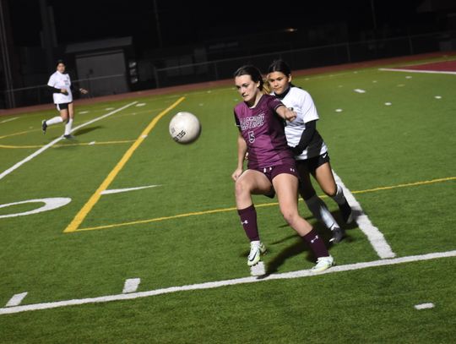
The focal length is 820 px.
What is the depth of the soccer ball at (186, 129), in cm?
766.0
